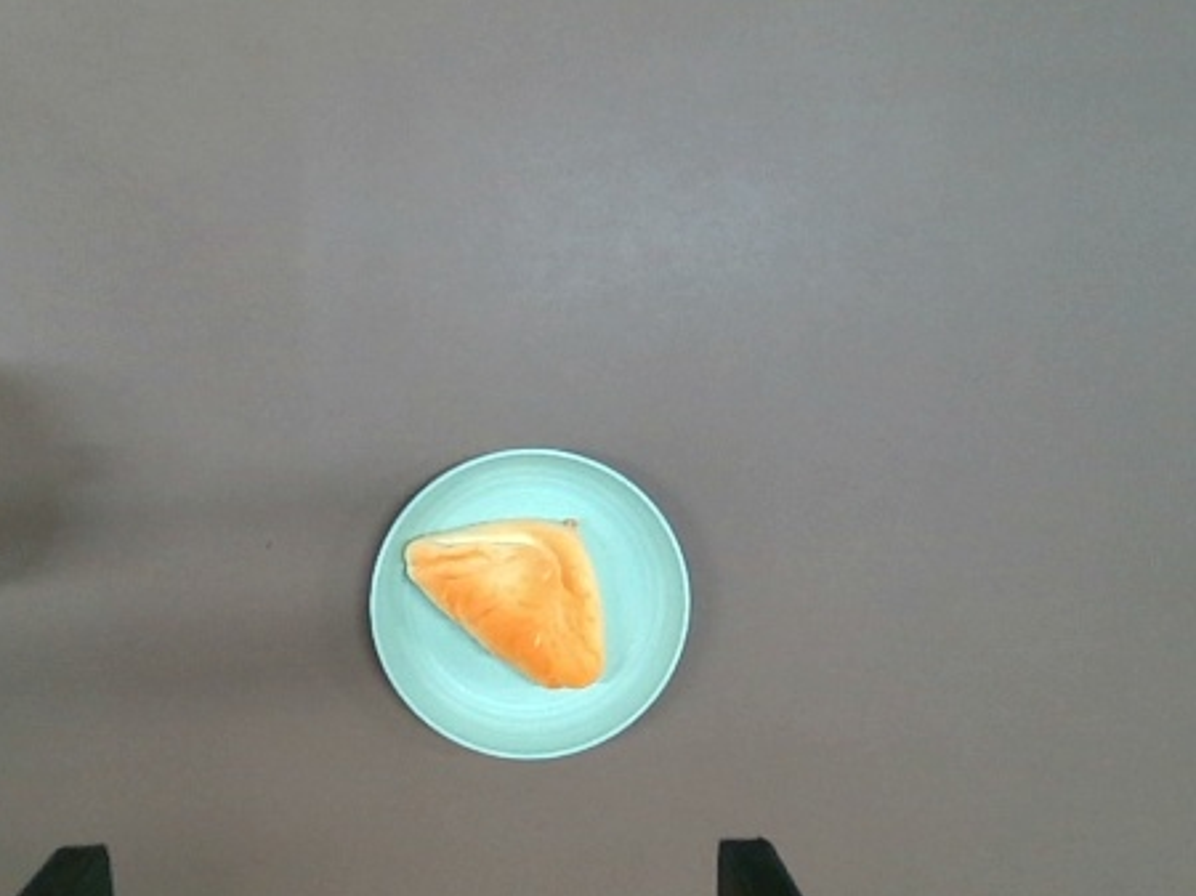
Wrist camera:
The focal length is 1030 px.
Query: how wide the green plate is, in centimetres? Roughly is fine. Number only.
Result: 20
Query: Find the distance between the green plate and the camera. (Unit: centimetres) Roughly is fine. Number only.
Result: 66
